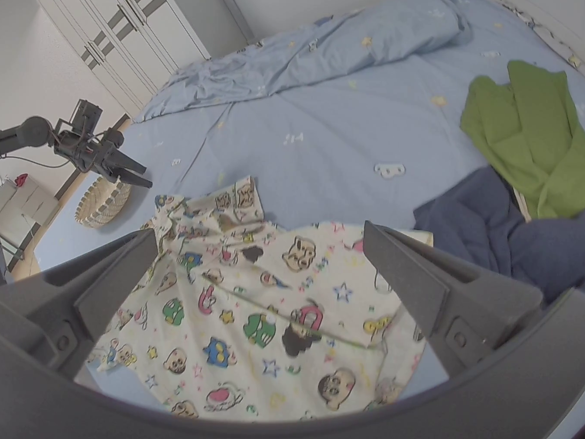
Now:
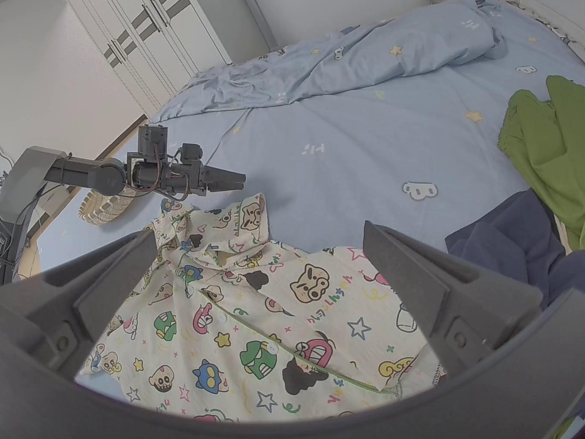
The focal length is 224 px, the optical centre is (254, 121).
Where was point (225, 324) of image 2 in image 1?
[227, 303]
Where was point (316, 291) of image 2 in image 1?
[305, 260]
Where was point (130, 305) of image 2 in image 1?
[137, 298]
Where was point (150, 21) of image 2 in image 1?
[126, 20]
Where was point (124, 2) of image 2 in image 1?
[98, 3]
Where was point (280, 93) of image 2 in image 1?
[259, 86]
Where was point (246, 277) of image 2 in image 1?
[243, 252]
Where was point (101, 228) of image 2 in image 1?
[99, 230]
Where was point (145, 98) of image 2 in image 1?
[126, 98]
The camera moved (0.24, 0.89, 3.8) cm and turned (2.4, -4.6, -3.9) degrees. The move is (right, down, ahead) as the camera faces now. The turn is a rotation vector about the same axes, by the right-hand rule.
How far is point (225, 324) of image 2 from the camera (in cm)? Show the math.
Match in image 1: (227, 303)
Lens distortion: too large to triangulate
Depth by eye ≈ 24.1 cm
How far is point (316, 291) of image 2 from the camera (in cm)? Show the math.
Match in image 1: (305, 260)
Lens distortion: too large to triangulate
Depth by eye ≈ 22.8 cm
